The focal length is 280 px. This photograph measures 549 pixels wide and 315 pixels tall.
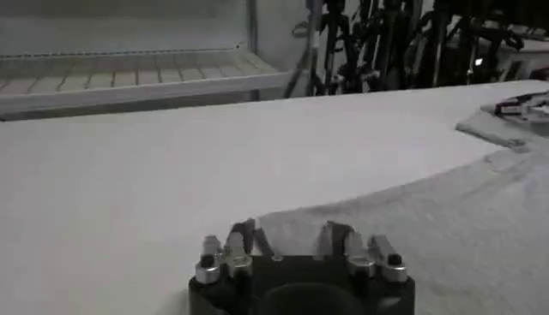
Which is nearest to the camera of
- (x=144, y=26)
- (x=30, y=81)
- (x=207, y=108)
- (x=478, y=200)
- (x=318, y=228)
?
(x=318, y=228)

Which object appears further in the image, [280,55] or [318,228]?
[280,55]

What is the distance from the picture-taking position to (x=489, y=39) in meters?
1.250

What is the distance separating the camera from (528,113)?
0.446 metres

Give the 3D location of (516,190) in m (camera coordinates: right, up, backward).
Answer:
(0.251, -0.030, -0.291)

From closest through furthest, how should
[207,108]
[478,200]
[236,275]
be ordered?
[236,275]
[478,200]
[207,108]

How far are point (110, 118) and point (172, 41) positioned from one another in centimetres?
74.8

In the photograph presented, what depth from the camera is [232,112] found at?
440 mm

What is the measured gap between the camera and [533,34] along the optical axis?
5.222 ft

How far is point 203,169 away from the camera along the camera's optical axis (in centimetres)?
30.3

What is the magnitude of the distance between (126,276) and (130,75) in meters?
0.758

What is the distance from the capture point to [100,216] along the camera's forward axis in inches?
9.41

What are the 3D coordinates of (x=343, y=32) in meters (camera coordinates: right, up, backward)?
(0.240, 0.452, -0.993)

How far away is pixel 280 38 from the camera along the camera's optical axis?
1.147m

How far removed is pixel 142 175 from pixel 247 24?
3.176 ft

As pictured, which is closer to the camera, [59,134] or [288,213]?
[288,213]

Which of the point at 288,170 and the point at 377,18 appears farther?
the point at 377,18

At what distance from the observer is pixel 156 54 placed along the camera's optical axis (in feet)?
3.305

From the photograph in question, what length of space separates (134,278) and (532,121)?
583mm

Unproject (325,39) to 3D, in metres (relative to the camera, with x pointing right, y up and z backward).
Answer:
(0.193, 0.467, -1.085)

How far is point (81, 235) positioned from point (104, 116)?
0.800 feet

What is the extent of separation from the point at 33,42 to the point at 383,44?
1218 mm

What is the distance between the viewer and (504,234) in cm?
23.6
